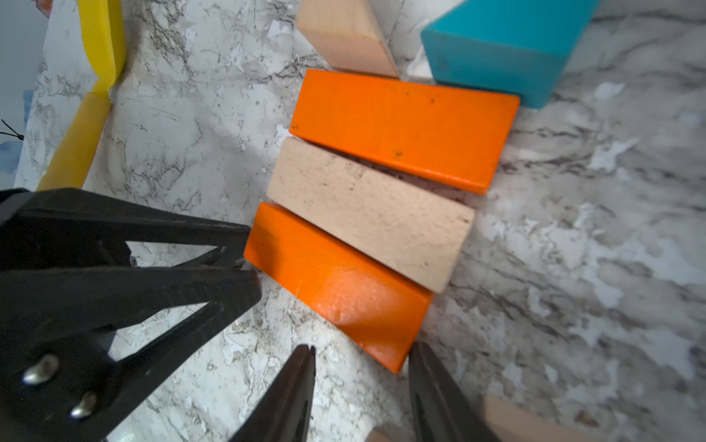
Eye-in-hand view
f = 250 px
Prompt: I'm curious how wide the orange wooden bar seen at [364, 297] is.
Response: 28 millimetres

